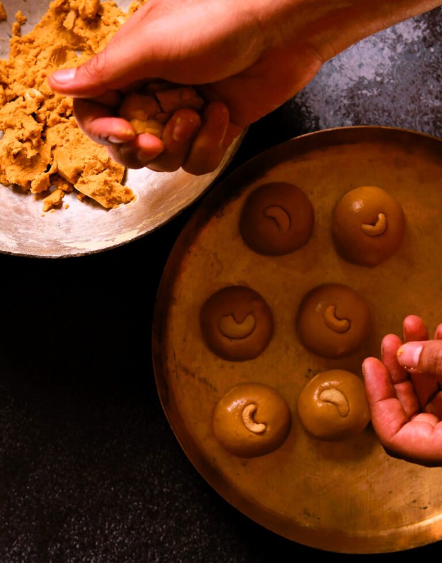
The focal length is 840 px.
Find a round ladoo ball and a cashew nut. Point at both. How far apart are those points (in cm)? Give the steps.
Round ladoo ball: pixel (368, 226), depth: about 50.7 cm
Cashew nut: pixel (236, 327), depth: about 50.9 cm
Gap in the image plane: about 10.0 cm
Depth gap = 50.9 - 50.7 = 0.2 cm
Distance = sqrt(gap in the image plane^2 + depth gap^2) = sqrt(10.0^2 + 0.2^2) = 10.0 cm
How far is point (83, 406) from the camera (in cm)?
54.5
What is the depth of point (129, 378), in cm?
54.6
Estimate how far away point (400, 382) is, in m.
0.472
